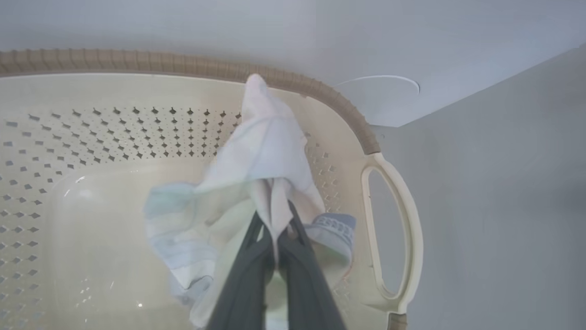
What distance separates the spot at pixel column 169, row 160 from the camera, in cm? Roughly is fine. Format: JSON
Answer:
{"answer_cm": 23}
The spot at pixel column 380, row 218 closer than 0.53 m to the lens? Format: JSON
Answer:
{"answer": true}
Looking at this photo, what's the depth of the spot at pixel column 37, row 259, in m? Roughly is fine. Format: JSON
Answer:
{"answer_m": 0.19}
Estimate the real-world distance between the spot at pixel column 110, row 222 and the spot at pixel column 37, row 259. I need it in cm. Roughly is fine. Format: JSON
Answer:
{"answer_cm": 6}
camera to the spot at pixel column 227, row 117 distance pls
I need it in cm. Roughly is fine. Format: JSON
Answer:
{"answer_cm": 19}
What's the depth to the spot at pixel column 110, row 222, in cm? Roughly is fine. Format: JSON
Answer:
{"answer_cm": 21}
